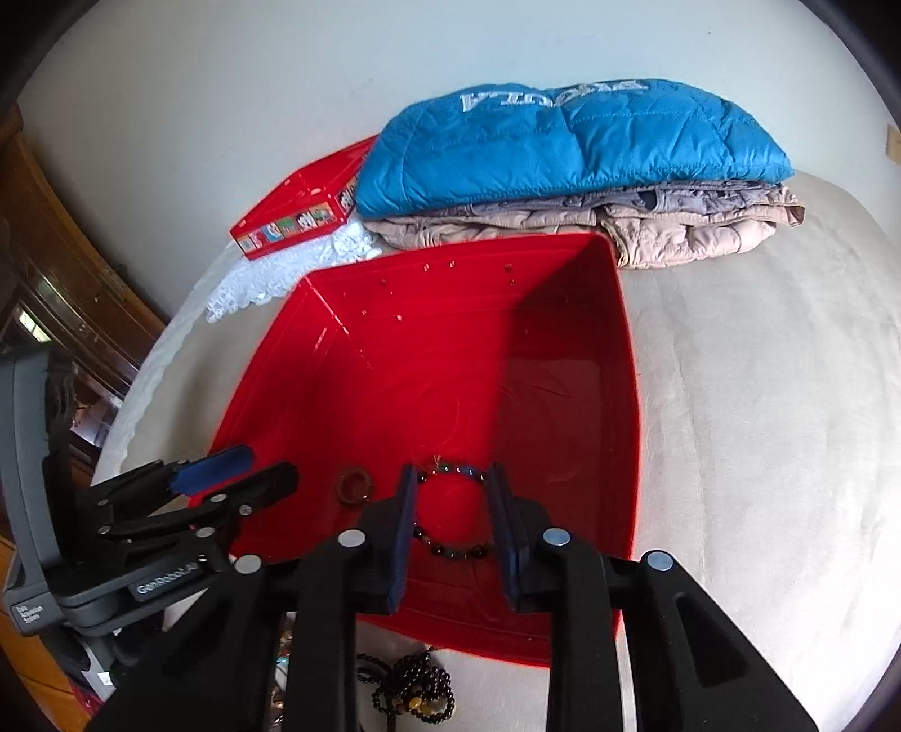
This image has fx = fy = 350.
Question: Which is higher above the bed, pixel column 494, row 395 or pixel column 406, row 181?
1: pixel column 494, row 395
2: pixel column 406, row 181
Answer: 2

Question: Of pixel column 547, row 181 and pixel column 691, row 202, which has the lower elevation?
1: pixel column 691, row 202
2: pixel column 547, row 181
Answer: 1

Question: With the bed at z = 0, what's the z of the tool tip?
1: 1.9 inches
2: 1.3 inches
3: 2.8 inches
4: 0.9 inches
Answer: 3

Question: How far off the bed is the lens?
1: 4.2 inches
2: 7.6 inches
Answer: 2

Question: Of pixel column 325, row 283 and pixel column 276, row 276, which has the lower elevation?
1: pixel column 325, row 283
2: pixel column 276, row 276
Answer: 2

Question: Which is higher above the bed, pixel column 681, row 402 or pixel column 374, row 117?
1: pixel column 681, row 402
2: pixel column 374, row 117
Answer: 2

